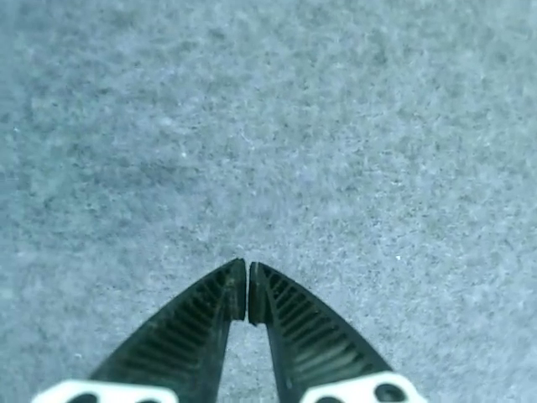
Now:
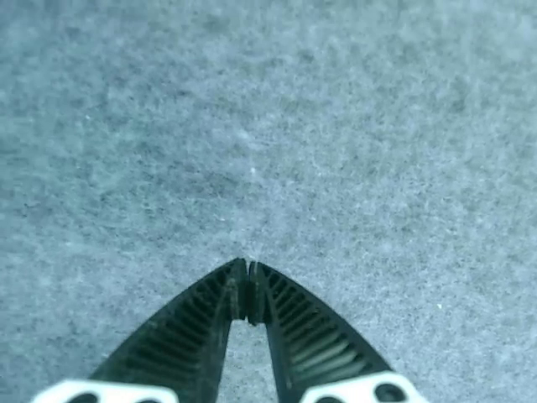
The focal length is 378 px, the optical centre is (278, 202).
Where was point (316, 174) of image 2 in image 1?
[250, 148]
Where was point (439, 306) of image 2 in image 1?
[398, 257]
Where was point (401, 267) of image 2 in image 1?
[353, 226]
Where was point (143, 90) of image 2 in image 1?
[65, 94]
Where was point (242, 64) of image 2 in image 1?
[155, 52]
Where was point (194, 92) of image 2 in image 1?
[114, 88]
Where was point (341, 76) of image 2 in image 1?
[257, 49]
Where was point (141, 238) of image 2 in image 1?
[90, 238]
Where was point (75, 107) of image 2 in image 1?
[3, 122]
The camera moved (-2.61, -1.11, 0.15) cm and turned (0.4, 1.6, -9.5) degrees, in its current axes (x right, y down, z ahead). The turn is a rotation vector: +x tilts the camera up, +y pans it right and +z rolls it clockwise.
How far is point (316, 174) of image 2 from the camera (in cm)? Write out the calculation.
Same point in image 1: (250, 148)
Lens distortion: small
With the camera's turn undone = (250, 148) rotated by (-0.4, -1.6, 9.5) degrees = (249, 146)
Shift in x = 249 - 316 = -67 px
Pixels from centre = 249 - 278 = -29 px
Depth = (focal length × move right - pixels from centre × move ahead) / shift = (378 × (-2.61) - (-29) × 0.15) / (-67) = (-986.58 - (-4.35)) / (-67) = -982.23 / (-67) = 14.7 cm
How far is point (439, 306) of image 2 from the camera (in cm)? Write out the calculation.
Same point in image 1: (398, 257)
Lens distortion: small
With the camera's turn undone = (398, 257) rotated by (-0.4, -1.6, 9.5) degrees = (376, 277)
Shift in x = 376 - 439 = -63 px
Pixels from centre = 376 - 278 = 98 px
Depth = (focal length × move right - pixels from centre × move ahead) / shift = (378 × (-2.61) - 98 × 0.15) / (-63) = (-986.58 - 14.7) / (-63) = -1001.28 / (-63) = 15.9 cm
